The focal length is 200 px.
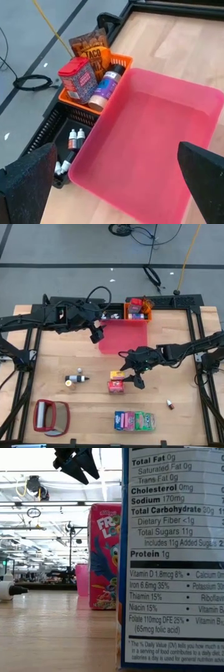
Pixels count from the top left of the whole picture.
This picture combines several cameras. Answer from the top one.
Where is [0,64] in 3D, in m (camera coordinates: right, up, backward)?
(-1.110, 0.473, -1.917)

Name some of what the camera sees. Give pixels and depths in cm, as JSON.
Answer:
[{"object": "pink tray", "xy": [157, 137], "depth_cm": 40.5}]

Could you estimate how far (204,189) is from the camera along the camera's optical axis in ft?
0.28

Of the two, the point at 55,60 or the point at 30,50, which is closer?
the point at 55,60

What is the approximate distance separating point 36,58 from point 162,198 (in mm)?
1810

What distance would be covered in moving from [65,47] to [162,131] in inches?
65.32

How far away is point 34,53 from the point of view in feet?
6.22

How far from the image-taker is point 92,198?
0.37 m

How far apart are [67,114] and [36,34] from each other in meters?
1.91

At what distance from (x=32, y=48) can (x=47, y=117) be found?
5.810ft

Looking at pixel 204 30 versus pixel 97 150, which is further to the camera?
pixel 204 30

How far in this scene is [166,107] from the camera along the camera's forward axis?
43.3cm

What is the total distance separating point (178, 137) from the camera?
1.307ft

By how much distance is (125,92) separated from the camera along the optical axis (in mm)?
443

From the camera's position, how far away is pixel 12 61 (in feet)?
6.24

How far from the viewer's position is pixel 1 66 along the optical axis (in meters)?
1.90

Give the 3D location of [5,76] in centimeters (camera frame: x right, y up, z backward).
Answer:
(-100.0, 32.9, -181.1)

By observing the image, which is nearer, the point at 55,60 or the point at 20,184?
the point at 20,184
